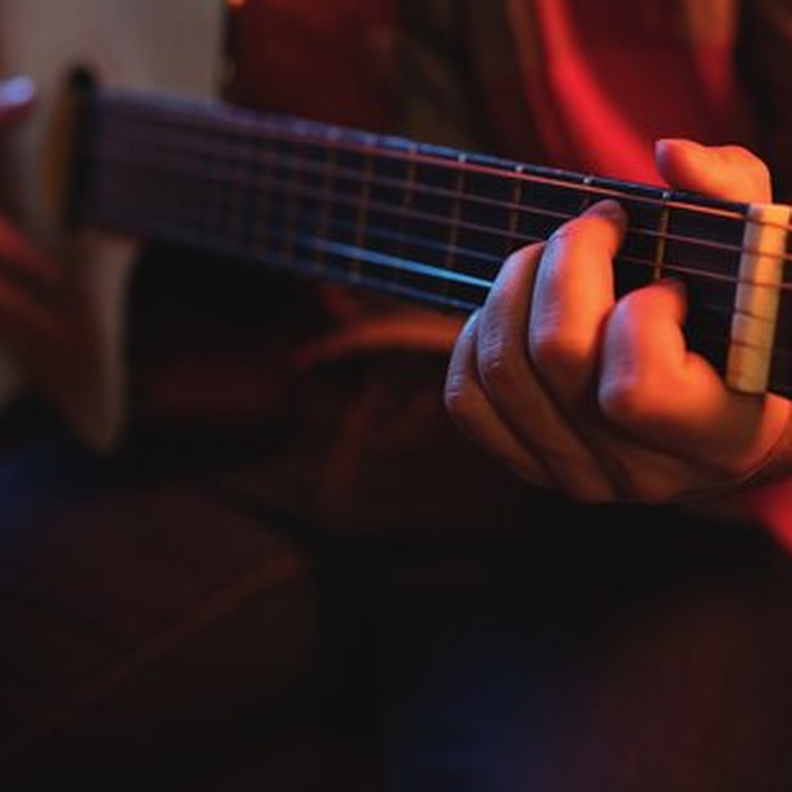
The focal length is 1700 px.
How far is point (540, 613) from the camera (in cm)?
56.7
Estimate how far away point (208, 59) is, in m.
0.622
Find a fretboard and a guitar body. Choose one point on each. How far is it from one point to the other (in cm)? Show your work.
Fretboard: pixel (378, 206), depth ~ 52.8 cm
Guitar body: pixel (61, 39), depth ~ 72.1 cm
Offset across the image ~ 17.5 cm
Depth offset = 72.1 - 52.8 = 19.3 cm
Straight-line distance = sqrt(offset across the image**2 + depth offset**2) = sqrt(17.5**2 + 19.3**2) = 26.1 cm
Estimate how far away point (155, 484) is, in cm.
65.3
